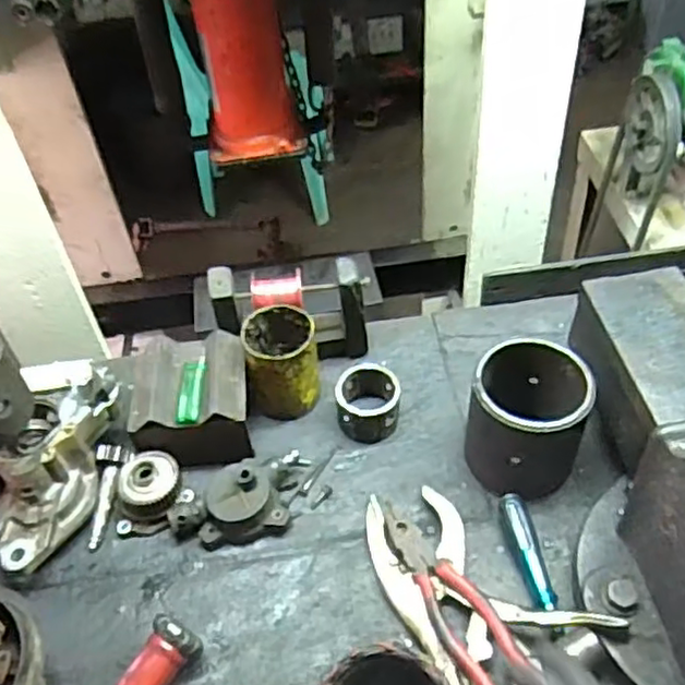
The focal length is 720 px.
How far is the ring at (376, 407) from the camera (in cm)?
79.4
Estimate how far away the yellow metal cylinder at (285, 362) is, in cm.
79.5
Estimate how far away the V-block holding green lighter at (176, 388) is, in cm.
77.9
